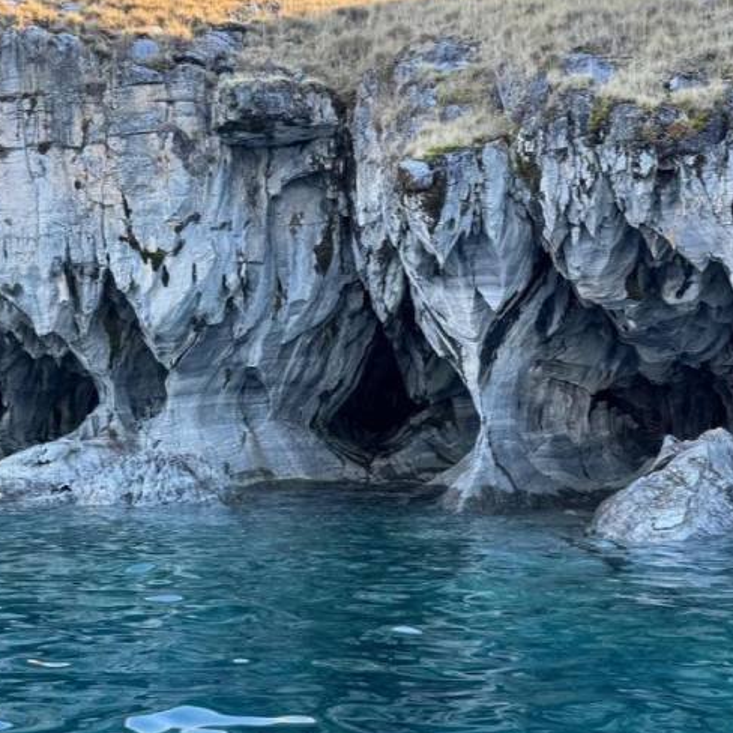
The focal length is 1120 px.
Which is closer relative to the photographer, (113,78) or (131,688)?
(131,688)

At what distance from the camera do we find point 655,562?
17.7 metres

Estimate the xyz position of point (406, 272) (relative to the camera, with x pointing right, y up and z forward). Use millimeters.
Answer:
(1056, 2484, 29905)

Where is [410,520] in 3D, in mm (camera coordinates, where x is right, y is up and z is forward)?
(946, -3295, 23797)

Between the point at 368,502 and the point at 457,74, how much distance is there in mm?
11847

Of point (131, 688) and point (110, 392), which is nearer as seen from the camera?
point (131, 688)

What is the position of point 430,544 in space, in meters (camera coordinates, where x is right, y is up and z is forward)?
(1.16, -3.23, 20.16)

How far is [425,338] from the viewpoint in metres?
32.5

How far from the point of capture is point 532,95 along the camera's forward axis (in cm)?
2772

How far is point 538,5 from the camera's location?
34196 millimetres

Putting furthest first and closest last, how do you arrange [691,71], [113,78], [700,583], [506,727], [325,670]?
[113,78] → [691,71] → [700,583] → [325,670] → [506,727]

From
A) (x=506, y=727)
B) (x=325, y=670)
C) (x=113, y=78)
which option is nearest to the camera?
(x=506, y=727)

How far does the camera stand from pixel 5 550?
19.3 m

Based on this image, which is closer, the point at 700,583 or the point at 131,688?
the point at 131,688

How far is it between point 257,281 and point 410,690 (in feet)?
76.7

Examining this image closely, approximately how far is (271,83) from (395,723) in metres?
24.2

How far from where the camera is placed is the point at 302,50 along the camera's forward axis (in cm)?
3458

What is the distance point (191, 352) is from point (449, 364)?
24.8 ft

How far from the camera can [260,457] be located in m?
32.6

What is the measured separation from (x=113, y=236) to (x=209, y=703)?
24307 millimetres

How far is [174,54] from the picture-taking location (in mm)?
32687

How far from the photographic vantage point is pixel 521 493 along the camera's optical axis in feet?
89.1

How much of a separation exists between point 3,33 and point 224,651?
26302 mm
